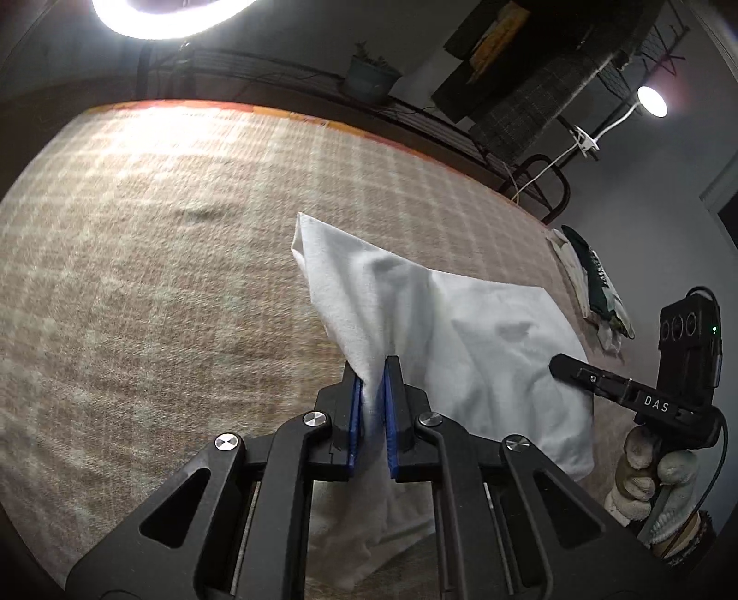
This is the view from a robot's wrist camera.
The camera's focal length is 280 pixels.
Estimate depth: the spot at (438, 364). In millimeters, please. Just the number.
159
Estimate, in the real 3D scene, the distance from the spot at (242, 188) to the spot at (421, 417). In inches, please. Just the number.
9.2
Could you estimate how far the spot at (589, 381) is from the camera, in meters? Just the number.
0.184
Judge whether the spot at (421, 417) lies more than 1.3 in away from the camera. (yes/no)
yes
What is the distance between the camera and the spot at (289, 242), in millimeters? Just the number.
214
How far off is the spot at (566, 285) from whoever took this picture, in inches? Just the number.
17.1
